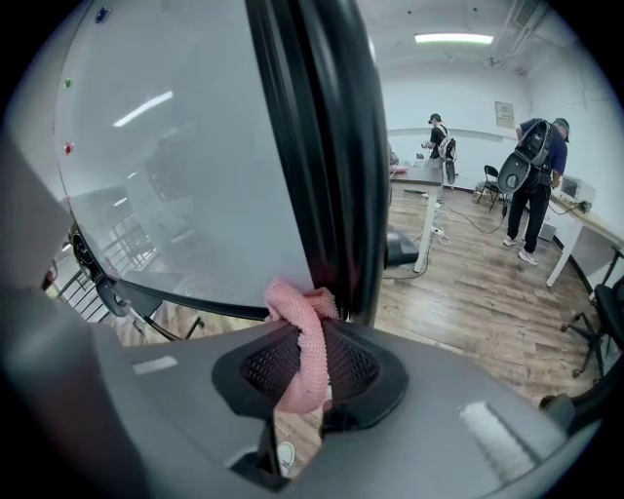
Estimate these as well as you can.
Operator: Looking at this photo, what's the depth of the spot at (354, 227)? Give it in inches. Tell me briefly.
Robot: The spot at (354, 227) appears at a camera distance of 2.6 in.
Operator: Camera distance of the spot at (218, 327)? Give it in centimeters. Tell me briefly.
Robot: The camera sees the spot at (218, 327) at a depth of 93.5 cm.
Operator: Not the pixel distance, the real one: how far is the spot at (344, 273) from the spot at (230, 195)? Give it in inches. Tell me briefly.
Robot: Between the spot at (344, 273) and the spot at (230, 195), the distance is 3.2 in.
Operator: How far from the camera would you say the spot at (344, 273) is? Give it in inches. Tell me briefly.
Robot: The spot at (344, 273) is at a depth of 3.3 in.
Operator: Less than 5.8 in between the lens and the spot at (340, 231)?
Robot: Yes.
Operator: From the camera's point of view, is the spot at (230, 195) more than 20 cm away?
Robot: No.
